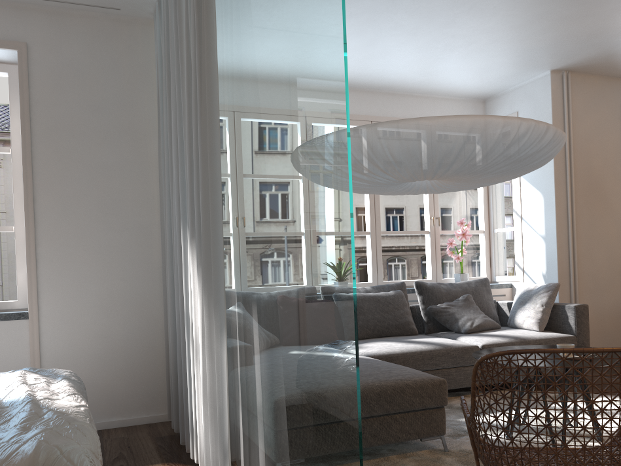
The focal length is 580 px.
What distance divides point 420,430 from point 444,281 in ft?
10.5

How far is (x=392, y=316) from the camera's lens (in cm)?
477

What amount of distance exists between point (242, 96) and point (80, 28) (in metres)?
2.22

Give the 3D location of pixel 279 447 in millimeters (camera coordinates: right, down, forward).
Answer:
(-110, 751, 1981)

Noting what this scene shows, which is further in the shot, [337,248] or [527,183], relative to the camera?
[527,183]

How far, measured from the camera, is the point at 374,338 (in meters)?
4.64

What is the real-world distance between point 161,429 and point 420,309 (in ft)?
8.31

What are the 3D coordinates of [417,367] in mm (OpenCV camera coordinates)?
(766, 958, 4057)

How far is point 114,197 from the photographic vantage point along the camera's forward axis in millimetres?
3973

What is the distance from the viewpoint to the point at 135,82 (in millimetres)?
4092

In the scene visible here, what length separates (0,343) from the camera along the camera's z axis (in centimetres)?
364

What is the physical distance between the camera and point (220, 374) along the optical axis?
2.35 m

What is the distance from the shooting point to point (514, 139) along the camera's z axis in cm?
265

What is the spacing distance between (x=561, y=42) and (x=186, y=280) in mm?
3695

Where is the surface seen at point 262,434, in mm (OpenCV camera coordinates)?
(-183, 773, 2168)

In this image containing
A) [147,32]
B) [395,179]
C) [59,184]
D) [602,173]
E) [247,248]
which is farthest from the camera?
[602,173]

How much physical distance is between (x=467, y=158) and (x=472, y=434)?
50.0 inches

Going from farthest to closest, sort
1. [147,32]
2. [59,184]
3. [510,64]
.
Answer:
[510,64] → [147,32] → [59,184]

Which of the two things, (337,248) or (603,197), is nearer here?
(337,248)

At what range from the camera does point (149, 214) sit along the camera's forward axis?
4047mm

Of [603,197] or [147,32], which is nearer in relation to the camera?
[147,32]

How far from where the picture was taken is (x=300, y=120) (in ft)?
5.73

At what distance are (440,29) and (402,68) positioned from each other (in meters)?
0.83
